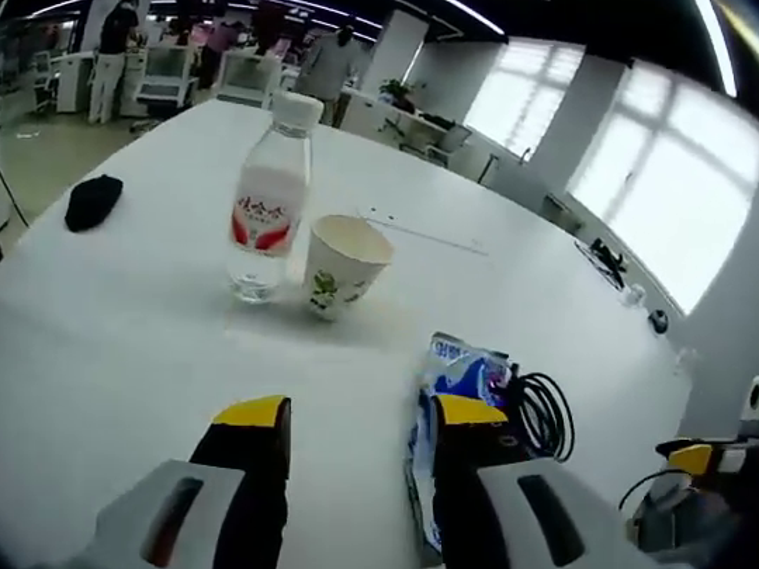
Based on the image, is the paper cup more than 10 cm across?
no
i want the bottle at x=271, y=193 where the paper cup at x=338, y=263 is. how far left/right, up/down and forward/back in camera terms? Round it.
4 cm right, 5 cm down, 4 cm forward
